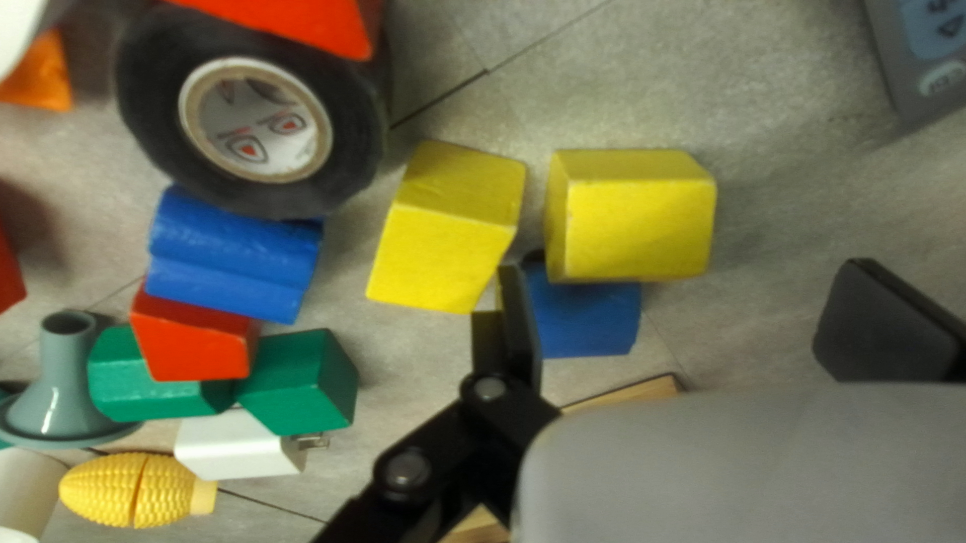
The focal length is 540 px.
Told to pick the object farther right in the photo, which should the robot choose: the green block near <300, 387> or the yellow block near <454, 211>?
the yellow block

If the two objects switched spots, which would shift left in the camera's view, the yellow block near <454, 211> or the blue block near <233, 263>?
the yellow block

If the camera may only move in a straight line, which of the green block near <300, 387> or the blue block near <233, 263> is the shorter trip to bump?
the blue block

